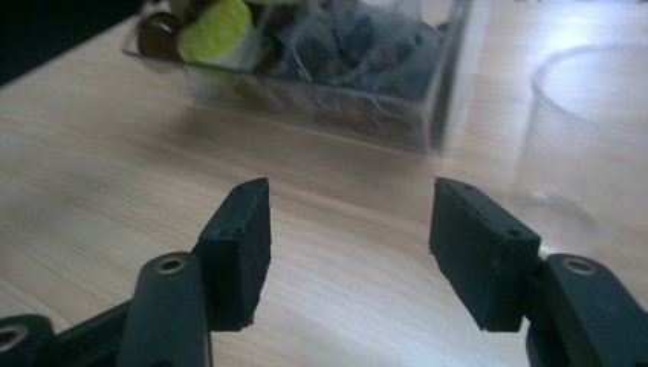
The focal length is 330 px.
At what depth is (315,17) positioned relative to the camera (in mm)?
258

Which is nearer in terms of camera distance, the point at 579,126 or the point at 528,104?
the point at 579,126

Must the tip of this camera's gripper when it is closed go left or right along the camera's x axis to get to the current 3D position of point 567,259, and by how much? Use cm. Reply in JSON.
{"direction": "right", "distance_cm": 4.1}

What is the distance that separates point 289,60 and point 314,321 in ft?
0.611

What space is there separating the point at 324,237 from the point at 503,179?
0.128 m

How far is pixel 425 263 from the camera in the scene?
7.63 inches

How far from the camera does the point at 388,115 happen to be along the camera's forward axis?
0.217 meters

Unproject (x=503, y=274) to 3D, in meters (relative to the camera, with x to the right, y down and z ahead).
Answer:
(0.039, 0.020, 0.071)

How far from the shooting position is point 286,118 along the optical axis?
0.294 metres

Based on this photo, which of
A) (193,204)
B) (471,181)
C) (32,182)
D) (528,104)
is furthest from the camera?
(32,182)

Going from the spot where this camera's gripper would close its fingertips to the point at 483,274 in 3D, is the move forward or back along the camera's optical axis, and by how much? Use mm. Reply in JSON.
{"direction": "back", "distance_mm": 37}

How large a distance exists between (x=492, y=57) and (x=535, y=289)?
1.070ft

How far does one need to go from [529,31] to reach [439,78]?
23.9 cm

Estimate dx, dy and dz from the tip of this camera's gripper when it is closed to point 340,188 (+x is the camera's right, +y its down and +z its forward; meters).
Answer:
(0.003, -0.002, 0.130)

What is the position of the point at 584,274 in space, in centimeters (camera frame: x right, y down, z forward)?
(5.0, 1.7, 6.3)

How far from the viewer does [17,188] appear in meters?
0.297

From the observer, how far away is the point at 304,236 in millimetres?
219

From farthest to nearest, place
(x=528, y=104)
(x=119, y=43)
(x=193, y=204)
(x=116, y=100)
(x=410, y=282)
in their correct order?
(x=119, y=43), (x=116, y=100), (x=528, y=104), (x=193, y=204), (x=410, y=282)

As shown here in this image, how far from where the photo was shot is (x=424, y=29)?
0.225m

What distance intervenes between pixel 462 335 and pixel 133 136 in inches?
12.88

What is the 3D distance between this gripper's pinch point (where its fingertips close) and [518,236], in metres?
0.054

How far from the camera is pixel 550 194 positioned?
0.539 ft

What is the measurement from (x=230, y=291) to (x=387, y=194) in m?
0.174

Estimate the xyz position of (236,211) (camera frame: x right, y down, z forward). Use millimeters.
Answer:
(-21, 7, 81)

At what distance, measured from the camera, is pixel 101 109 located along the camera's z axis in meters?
0.375

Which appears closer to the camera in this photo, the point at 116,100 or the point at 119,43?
the point at 116,100

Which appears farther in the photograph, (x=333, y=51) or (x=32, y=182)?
(x=32, y=182)
